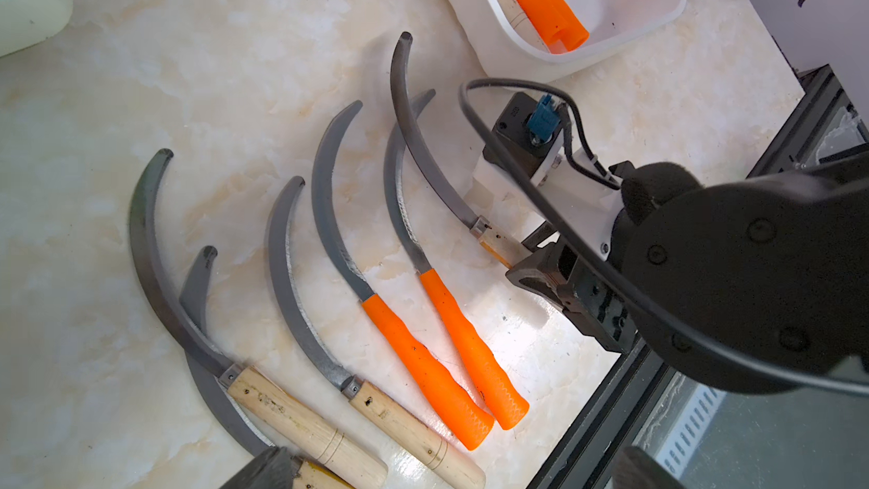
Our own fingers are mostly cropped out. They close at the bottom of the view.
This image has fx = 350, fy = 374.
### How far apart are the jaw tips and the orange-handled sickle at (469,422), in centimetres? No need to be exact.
~20 cm

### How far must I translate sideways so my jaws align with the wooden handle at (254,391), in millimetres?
132 mm left

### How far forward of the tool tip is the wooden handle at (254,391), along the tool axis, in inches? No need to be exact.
~5 in

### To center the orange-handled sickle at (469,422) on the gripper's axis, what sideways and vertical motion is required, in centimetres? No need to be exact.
2 cm right, then 14 cm down

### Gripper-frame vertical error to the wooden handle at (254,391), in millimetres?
89 mm down

